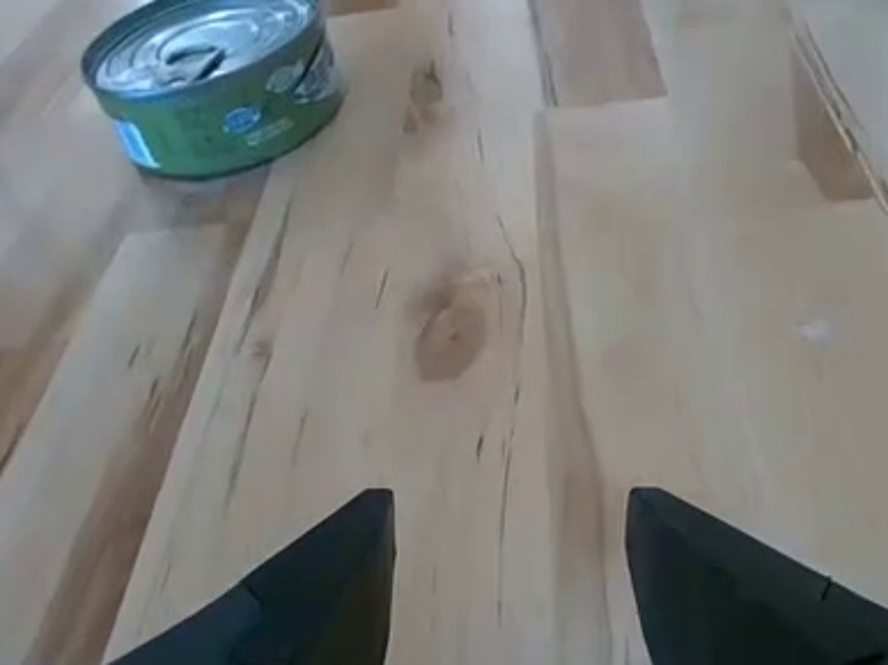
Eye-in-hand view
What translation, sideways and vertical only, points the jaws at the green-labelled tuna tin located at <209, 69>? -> 8.9 centimetres left and 7.3 centimetres up.
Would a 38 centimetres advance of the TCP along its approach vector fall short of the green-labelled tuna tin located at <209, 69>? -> No.
